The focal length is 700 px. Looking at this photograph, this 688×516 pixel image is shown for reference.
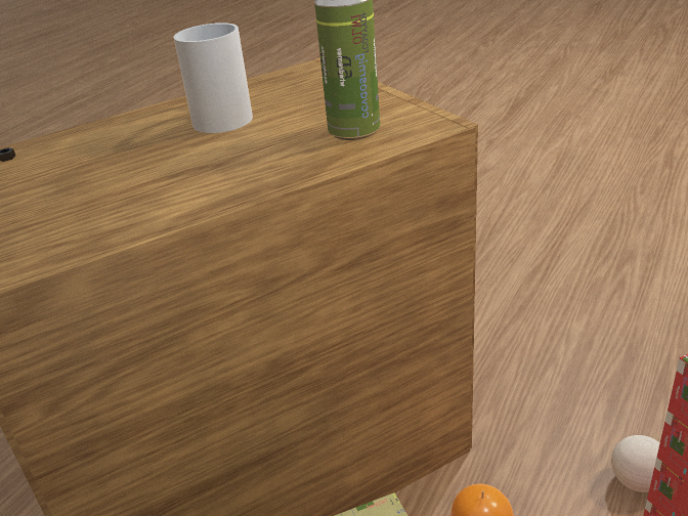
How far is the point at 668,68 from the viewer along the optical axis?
6.752 feet

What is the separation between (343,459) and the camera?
0.808 metres

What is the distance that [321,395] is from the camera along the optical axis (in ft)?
2.437

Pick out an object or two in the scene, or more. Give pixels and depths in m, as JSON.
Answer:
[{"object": "ball", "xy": [635, 462], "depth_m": 0.835}, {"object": "mug", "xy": [214, 77], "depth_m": 0.707}]

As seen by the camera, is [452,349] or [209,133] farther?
[452,349]

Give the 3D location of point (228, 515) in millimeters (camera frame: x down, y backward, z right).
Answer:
(279, -749, -125)

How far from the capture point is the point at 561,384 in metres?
1.030

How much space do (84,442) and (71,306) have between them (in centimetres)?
14.2

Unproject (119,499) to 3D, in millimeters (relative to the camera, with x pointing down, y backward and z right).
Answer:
(232, -659, -216)

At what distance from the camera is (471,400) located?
35.24 inches

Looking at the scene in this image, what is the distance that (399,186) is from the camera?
0.671 meters

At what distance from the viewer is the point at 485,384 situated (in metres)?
1.041

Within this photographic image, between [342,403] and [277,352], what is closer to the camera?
[277,352]

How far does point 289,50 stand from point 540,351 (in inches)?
71.47

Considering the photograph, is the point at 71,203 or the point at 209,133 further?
the point at 209,133

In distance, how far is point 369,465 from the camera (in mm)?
839

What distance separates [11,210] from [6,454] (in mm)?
530

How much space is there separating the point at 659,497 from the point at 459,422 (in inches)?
10.11
